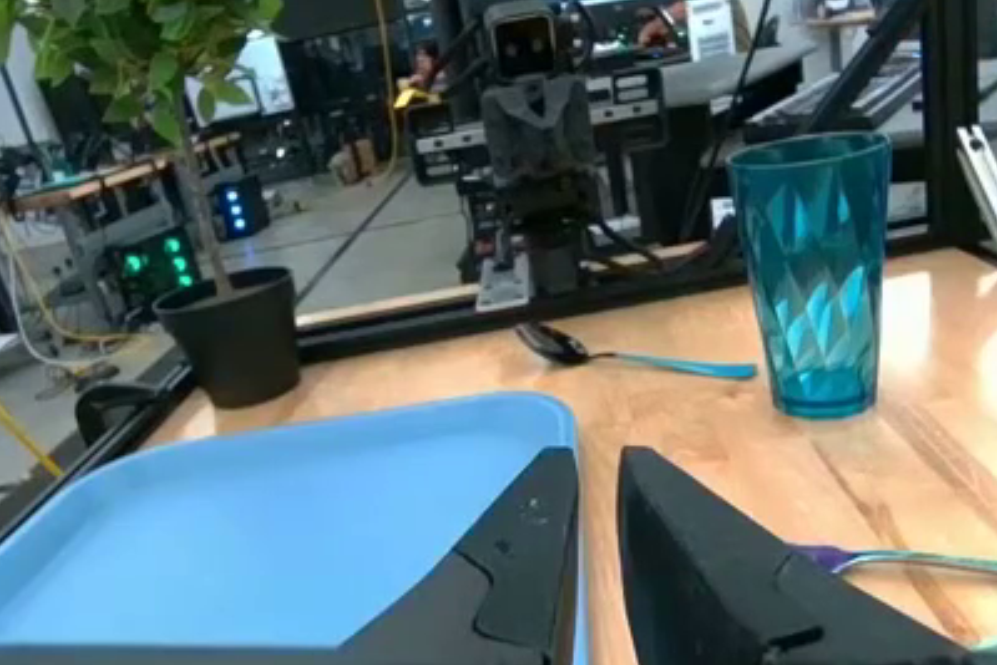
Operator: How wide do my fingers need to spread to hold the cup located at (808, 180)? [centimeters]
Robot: around 7.2 cm
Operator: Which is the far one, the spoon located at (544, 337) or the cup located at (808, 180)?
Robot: the spoon
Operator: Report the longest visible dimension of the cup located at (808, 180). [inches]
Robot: around 6.6 in
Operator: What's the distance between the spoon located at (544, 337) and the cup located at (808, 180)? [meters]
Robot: around 0.273 m
